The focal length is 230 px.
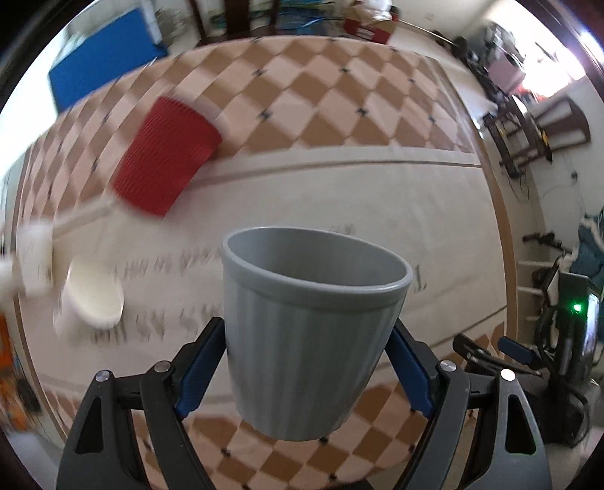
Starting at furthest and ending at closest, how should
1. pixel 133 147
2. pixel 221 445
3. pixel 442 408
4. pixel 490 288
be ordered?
pixel 490 288 → pixel 221 445 → pixel 133 147 → pixel 442 408

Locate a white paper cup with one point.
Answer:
(94,298)

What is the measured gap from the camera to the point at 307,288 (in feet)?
0.235

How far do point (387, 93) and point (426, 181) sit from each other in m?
0.149

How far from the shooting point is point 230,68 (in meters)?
0.237

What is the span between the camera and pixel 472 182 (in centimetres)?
27.6

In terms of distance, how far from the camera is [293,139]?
24.0 centimetres

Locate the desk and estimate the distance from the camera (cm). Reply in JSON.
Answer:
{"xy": [340, 181], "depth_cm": 24.4}

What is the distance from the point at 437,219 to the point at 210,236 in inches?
10.59

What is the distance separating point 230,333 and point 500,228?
1.346ft

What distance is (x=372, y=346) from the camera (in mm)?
88

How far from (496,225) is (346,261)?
1.063 feet

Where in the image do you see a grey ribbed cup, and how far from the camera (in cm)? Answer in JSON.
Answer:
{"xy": [313, 332], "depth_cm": 7.7}

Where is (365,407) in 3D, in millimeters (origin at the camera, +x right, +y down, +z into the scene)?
(75, 182, 229)

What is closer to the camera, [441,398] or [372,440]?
[441,398]

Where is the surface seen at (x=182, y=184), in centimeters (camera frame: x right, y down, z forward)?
(-10.5, -6.2, 17.5)

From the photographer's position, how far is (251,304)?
81 millimetres

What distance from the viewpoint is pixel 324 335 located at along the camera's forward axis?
7.7 centimetres

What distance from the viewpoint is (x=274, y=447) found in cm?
21.0

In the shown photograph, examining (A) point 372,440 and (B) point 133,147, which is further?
(A) point 372,440

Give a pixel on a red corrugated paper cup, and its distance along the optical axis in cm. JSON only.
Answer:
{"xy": [166, 156], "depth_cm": 15.8}
